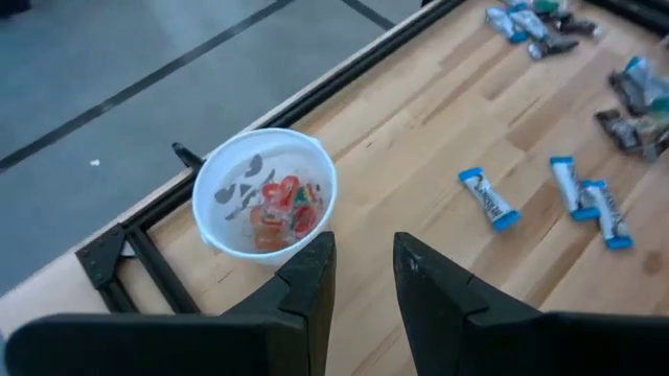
Prompt: Could you work out how far sideways the hand must move to line up with the white basket at pixel (264, 198)?
(A) left: 0.100 m
(B) right: 0.100 m
Response: (A) left: 0.100 m

Prompt: What is the remaining forward travel for the fingers to reach the white basket at pixel (264, 198)?
(A) 0.293 m
(B) 0.436 m
Response: (A) 0.293 m

